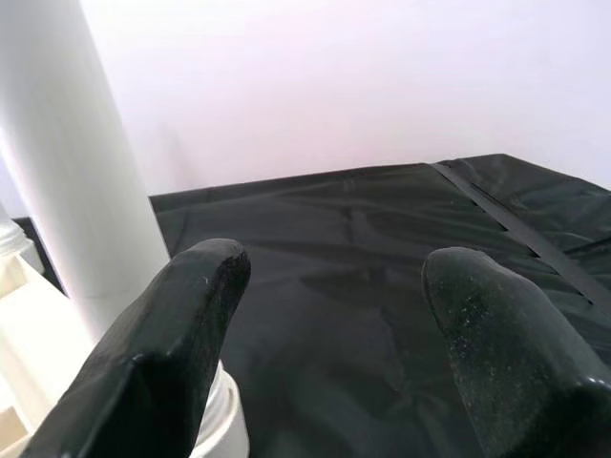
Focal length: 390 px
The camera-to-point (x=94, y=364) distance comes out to 6 centimeters.
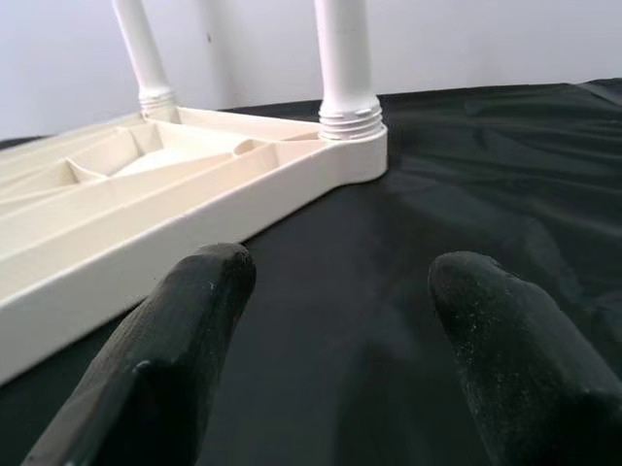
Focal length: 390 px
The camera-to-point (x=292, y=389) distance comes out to 14 centimeters.
